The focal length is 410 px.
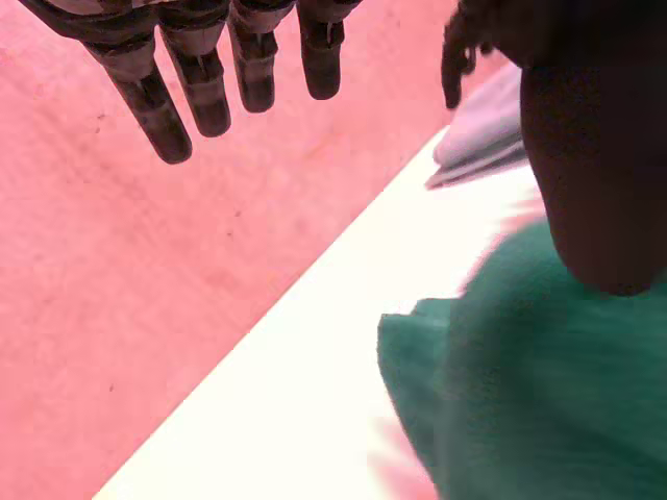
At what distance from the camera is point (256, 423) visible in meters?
0.451

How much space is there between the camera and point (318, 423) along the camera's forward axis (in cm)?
37.4

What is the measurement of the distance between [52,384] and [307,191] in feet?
1.738

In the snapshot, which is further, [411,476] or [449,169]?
[449,169]

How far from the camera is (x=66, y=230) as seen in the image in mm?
623

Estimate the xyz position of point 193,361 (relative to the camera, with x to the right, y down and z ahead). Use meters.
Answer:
(-0.243, 0.187, 0.701)

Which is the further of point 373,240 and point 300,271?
point 300,271

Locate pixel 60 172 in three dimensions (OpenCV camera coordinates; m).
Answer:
(-0.420, -0.125, 0.622)

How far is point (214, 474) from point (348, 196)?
573mm

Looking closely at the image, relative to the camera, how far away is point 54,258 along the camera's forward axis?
615 millimetres

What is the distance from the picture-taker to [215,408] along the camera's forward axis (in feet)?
1.857

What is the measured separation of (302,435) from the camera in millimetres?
375

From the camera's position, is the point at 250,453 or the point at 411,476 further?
the point at 250,453

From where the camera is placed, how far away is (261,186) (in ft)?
2.513

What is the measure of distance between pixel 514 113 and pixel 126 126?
58.6cm

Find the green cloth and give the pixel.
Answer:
[521, 397]

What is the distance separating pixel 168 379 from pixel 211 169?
0.369 meters

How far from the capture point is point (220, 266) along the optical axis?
728mm
